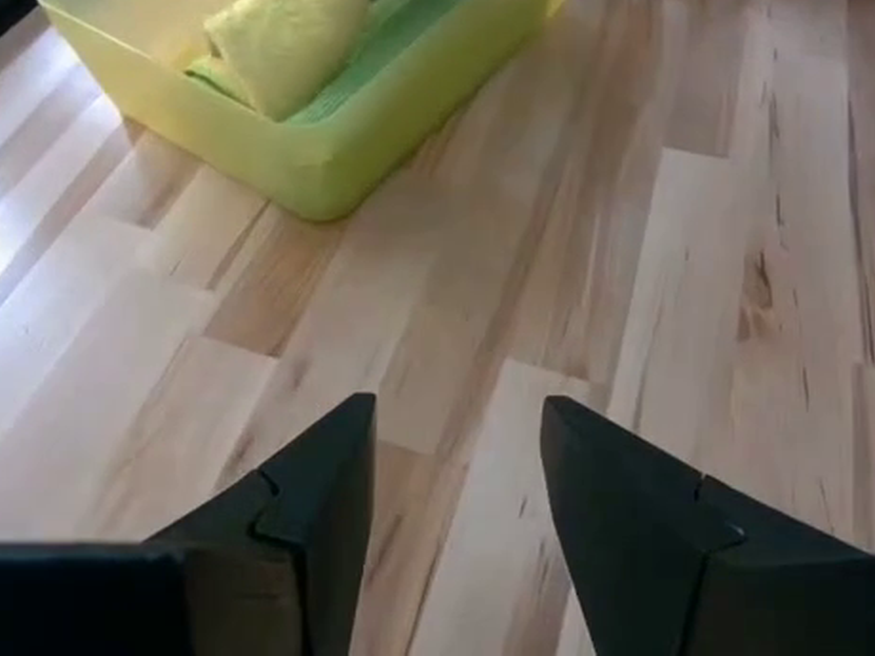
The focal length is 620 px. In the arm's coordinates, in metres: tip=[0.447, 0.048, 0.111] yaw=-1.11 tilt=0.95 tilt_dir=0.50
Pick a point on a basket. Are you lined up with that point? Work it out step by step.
Basket: at (299, 160)
Going straight down, the gripper lands at: (463, 579)
Offset right in the image ≈ -0.061 m
Offset up in the image ≈ 0.149 m
Image right, in the arm's axes = (cos(yaw), sin(yaw)) = (cos(-1.11), sin(-1.11)) = (0.445, -0.896)
Image up, in the arm's axes = (-sin(yaw), cos(yaw)) = (0.896, 0.445)
Move = offset right × image right + offset up × image up = -0.061 × (0.445, -0.896) + 0.149 × (0.896, 0.445) = (0.106, 0.121) m
Target = tip + move = (0.447, 0.048) + (0.106, 0.121) = (0.553, 0.169) m
Distance to move = √(0.106² + 0.121²) = 0.161 m
Lined up (within 0.02 m)? 0.161 ≥ 0.02, so no
